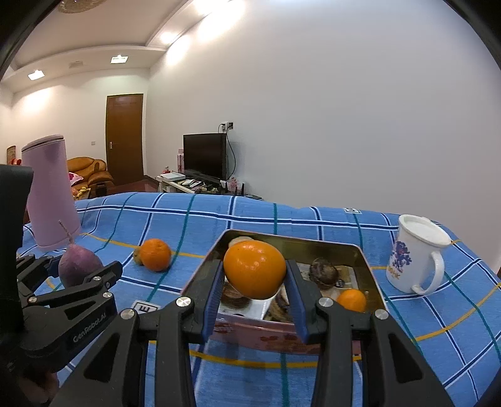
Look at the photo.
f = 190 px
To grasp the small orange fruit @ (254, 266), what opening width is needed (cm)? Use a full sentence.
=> To grasp the small orange fruit @ (254, 266), the gripper must open about 3.7 cm.
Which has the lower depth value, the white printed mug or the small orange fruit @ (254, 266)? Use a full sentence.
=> The white printed mug and the small orange fruit @ (254, 266) differ in depth, and the closer of them is the small orange fruit.
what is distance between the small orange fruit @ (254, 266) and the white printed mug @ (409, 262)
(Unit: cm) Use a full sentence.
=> In the real scene, the small orange fruit @ (254, 266) and the white printed mug @ (409, 262) are separated by 24.5 cm, point to point.
